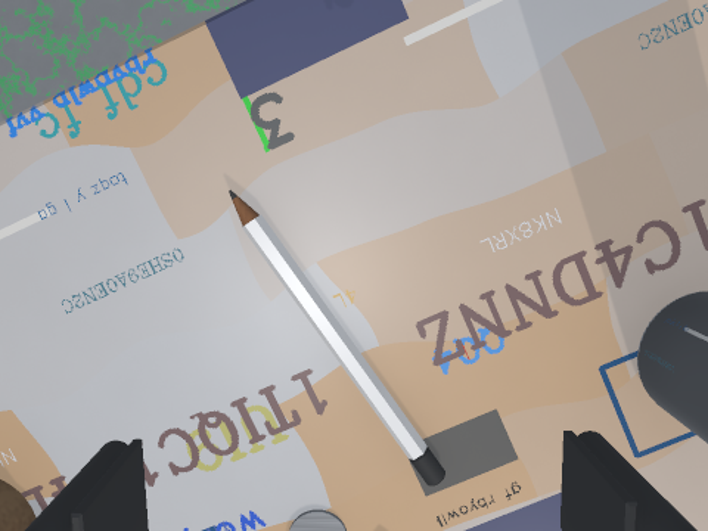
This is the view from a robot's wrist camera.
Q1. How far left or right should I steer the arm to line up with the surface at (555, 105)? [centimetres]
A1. It's 7.8cm to the right.

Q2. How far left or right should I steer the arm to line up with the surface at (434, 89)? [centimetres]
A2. It's 3.2cm to the right.

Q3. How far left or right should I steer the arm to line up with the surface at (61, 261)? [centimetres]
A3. It's 11.8cm to the left.

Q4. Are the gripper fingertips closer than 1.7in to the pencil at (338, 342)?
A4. Nope

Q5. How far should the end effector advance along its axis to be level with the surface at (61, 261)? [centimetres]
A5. About 11.1cm, forward only.

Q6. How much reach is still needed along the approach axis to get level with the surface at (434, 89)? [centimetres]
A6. Around 10.6cm to go.

